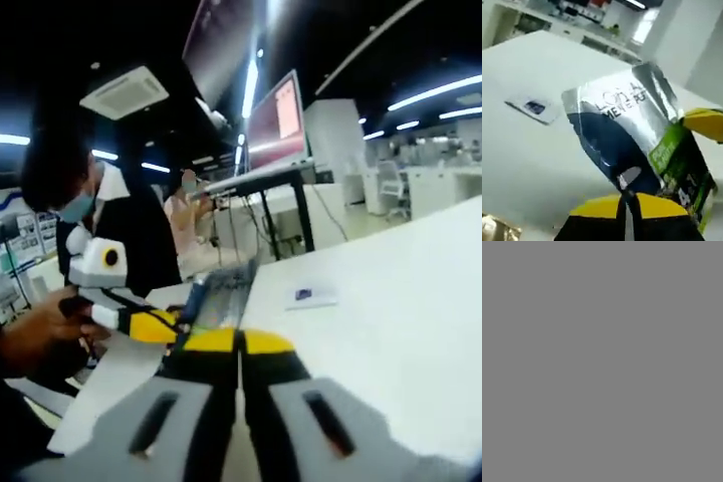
What's the camera depth reading for the small card near [535, 107] in centimeters? Digits only.
Answer: 23.7
In this image, is the point at [645, 98] over 30 centimetres away from the camera? Yes or no?
Answer: no
what is distance between the small card near [535, 107] and the point at [674, 21]
[centimeters] Digits only.
Answer: 298.0
How far back is the point at [655, 48] relative to the point at [520, 160], as seen by the camera in centimeters? Digits only.
Answer: 270.6
